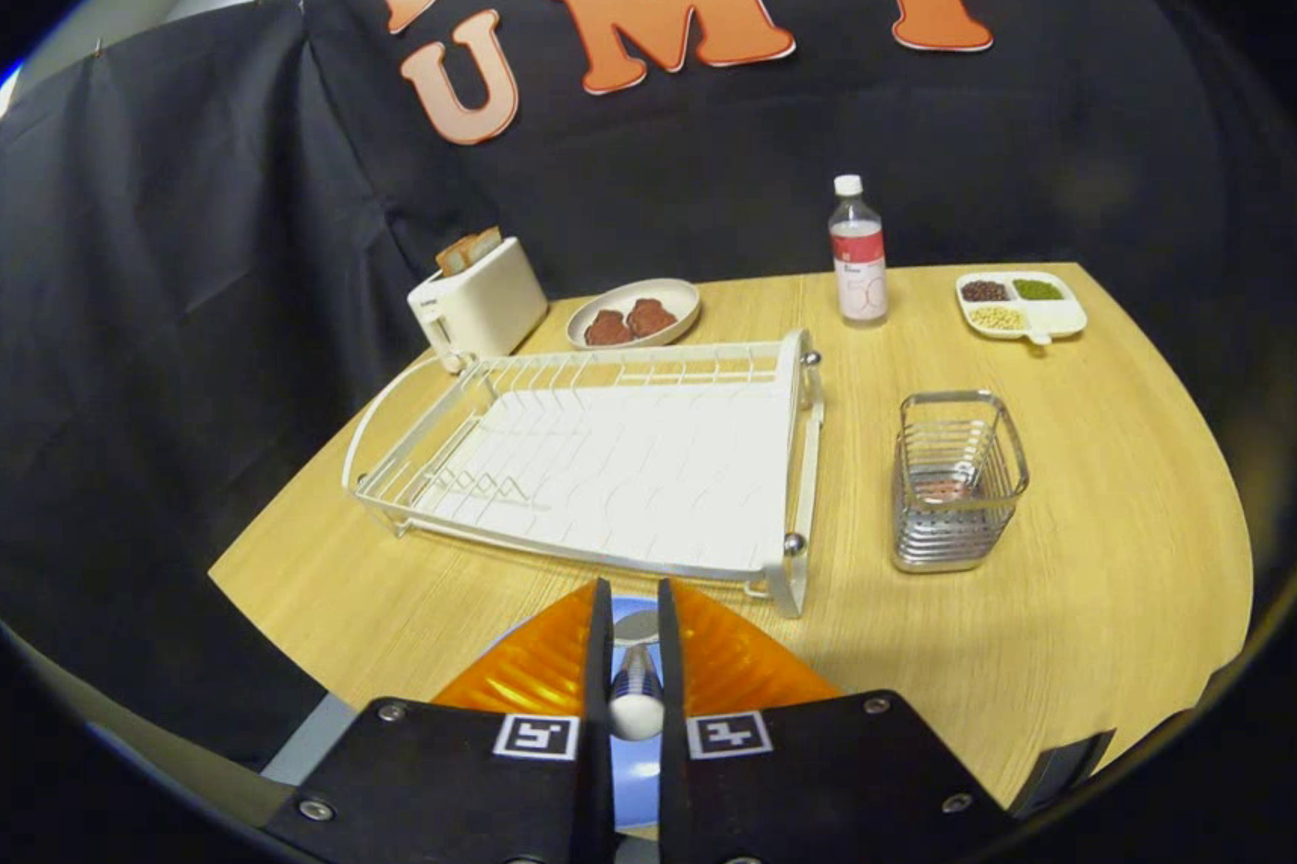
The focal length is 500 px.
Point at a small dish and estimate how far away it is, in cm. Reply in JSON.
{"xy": [672, 291], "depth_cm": 68.7}
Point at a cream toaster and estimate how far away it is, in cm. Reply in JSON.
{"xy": [477, 306], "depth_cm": 62.8}
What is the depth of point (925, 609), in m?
0.227
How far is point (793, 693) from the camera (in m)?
0.078
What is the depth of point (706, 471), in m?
0.389
